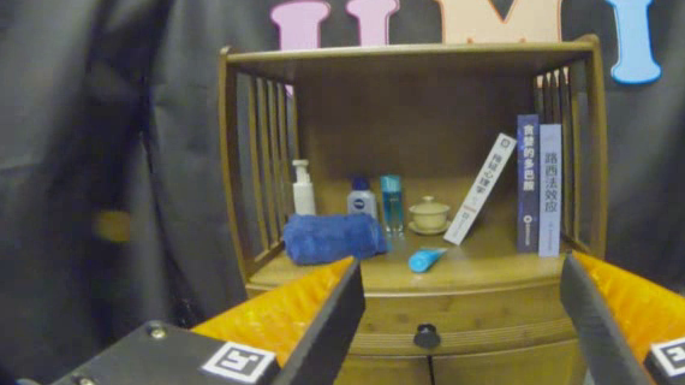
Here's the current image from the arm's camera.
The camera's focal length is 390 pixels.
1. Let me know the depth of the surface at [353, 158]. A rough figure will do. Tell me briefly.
The depth of the surface at [353, 158] is 88 centimetres.
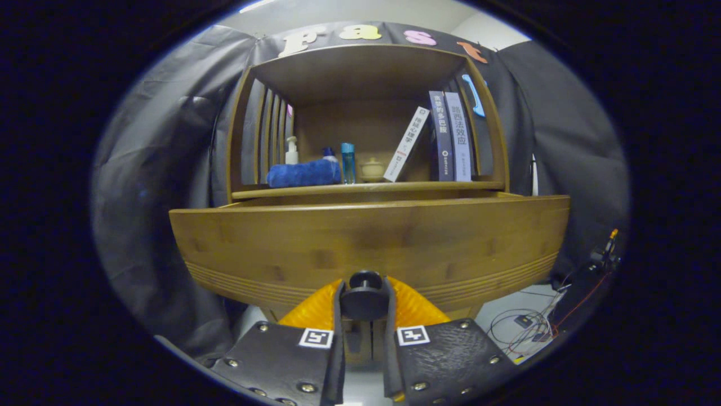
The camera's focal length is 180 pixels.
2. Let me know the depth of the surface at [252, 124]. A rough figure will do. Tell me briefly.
The depth of the surface at [252, 124] is 59 centimetres.
